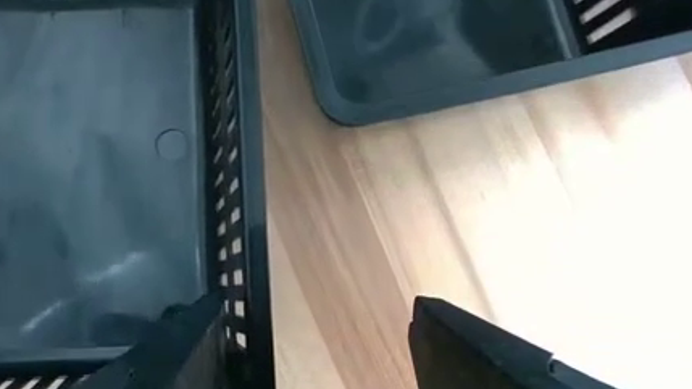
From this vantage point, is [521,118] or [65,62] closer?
[65,62]

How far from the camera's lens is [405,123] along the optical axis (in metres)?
0.174

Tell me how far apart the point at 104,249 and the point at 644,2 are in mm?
179

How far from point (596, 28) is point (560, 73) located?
0.053m

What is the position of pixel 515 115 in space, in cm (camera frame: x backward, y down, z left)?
(-18.2, -2.6, -5.5)

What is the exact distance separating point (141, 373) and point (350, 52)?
133mm

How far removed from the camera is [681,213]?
18.7 centimetres

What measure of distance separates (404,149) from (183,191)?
0.072 metres

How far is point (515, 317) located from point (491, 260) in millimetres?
19

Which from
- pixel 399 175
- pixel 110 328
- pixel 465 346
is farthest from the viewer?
pixel 399 175

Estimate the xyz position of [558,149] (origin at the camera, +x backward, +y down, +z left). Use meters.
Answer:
(-0.182, -0.015, -0.069)

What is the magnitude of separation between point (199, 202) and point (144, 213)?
1.7 centimetres

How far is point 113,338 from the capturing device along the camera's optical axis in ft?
0.474

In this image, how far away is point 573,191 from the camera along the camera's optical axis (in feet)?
0.593

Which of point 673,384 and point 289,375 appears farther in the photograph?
point 673,384

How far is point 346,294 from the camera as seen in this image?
0.160 m

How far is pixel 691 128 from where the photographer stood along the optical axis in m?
0.193

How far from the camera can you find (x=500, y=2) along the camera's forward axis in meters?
0.188

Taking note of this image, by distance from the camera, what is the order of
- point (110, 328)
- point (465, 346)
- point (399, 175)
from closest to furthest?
point (465, 346), point (110, 328), point (399, 175)

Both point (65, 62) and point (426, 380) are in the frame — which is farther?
point (65, 62)

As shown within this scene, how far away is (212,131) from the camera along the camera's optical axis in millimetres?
159

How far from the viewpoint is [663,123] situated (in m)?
0.191

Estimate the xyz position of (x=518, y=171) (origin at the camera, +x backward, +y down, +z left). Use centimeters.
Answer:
(-17.9, -0.7, -5.5)
